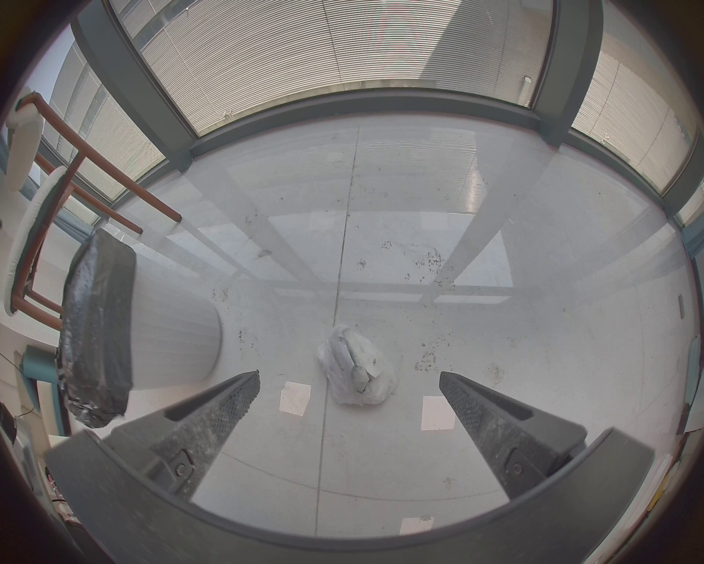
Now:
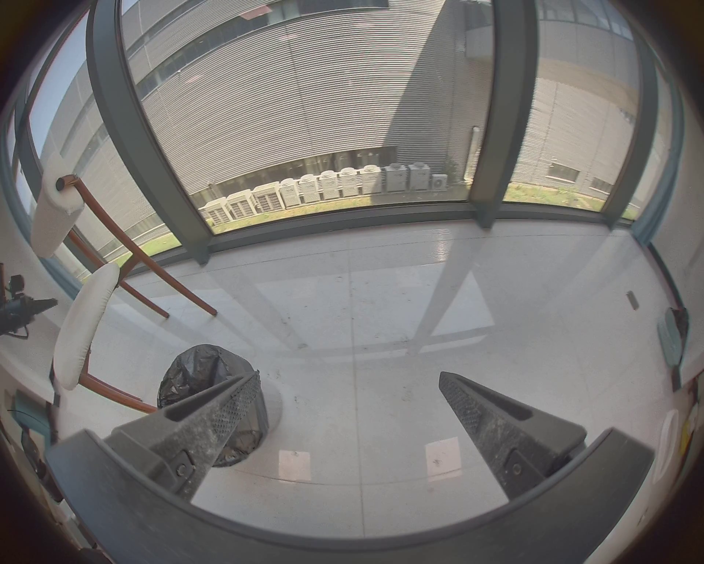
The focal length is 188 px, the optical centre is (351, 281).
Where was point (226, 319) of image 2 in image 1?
[191, 225]
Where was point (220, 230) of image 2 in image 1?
[205, 131]
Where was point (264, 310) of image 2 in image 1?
[231, 208]
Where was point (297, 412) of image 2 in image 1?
[241, 356]
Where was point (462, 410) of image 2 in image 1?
on the gripper
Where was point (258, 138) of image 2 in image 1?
out of view
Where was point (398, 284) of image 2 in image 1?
[430, 176]
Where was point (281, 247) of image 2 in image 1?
[272, 138]
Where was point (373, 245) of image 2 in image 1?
[396, 130]
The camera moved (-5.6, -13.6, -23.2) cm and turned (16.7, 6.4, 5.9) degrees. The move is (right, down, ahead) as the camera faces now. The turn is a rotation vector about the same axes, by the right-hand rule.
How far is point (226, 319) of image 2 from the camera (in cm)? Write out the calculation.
Same point in image 1: (191, 225)
Lens distortion: too large to triangulate
Estimated depth ≈ 65.2 cm
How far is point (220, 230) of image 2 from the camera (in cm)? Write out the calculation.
Same point in image 1: (205, 131)
Lens distortion: too large to triangulate
Estimated depth ≈ 89.2 cm
